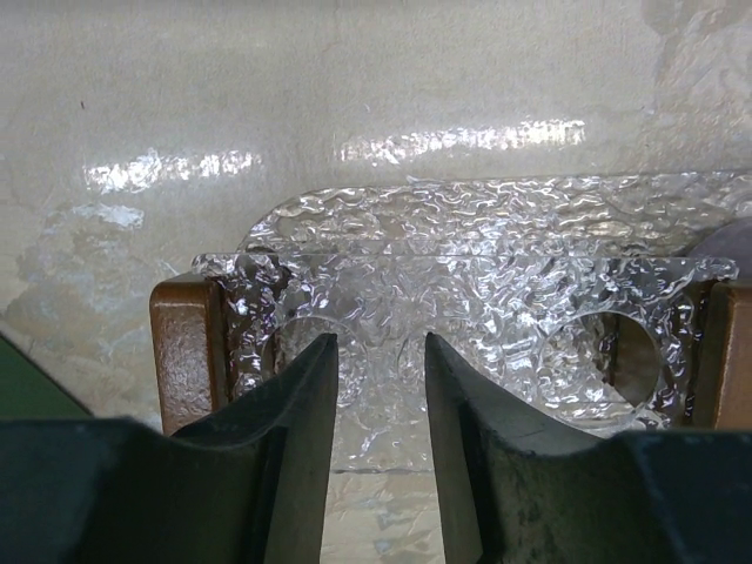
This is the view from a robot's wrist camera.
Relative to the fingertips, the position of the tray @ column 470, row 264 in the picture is higher.
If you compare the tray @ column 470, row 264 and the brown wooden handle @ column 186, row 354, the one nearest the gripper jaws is the tray.
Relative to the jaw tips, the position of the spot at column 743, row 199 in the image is higher.
